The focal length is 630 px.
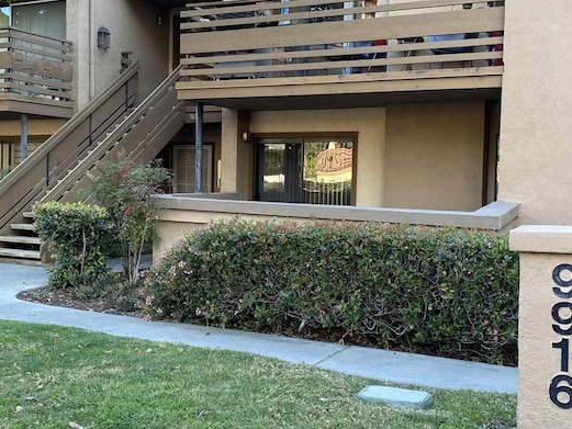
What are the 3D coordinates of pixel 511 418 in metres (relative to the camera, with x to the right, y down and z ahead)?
(1.57, 1.43, 4.45)

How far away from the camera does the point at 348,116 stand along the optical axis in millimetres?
12044

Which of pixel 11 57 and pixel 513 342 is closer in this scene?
pixel 513 342

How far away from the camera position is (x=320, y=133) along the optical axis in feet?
40.4

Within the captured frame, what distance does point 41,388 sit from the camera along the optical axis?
495 centimetres

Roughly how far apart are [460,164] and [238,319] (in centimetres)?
540

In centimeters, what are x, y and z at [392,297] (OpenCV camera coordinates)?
(109, 85, 646)

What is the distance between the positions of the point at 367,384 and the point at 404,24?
6395mm

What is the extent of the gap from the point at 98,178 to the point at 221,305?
317 cm

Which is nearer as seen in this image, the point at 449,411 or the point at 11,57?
the point at 449,411

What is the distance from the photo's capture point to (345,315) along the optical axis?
6.64 metres

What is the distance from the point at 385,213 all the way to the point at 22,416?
4.85 metres

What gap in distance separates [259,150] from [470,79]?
513cm

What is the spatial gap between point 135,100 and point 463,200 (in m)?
8.84

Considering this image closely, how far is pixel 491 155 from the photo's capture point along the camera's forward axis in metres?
10.9

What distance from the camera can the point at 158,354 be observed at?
5919mm

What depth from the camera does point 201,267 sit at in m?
7.40

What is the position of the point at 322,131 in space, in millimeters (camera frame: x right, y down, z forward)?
(706, -1627, 12246)

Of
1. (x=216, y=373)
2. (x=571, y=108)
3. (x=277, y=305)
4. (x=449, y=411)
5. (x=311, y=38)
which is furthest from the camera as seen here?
(x=311, y=38)

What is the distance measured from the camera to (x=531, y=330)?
12.7 ft

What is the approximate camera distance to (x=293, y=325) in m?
7.17

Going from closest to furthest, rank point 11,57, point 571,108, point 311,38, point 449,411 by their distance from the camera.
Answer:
point 449,411 < point 571,108 < point 311,38 < point 11,57
